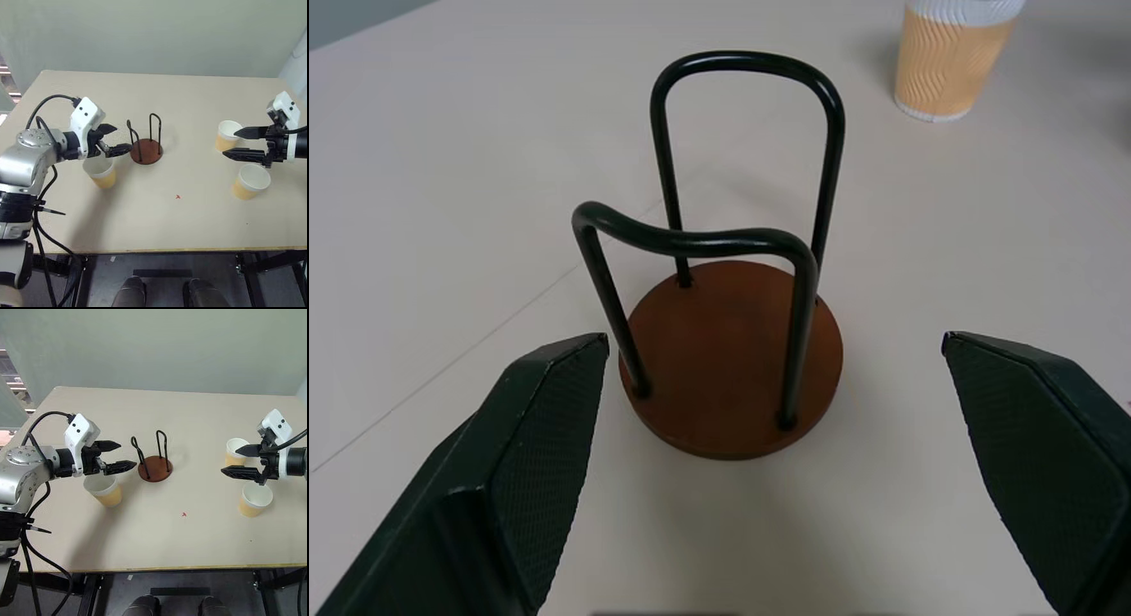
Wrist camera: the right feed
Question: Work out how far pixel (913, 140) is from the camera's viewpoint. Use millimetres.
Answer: approx. 344 millimetres

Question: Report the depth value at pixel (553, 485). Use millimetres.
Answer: approx. 74 millimetres

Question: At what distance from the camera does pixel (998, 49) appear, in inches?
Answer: approx. 12.3 inches

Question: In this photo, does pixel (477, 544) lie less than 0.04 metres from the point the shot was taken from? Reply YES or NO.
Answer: NO

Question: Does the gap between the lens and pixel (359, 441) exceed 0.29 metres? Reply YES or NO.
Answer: NO

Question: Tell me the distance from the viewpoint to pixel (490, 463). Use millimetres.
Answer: approx. 61 millimetres

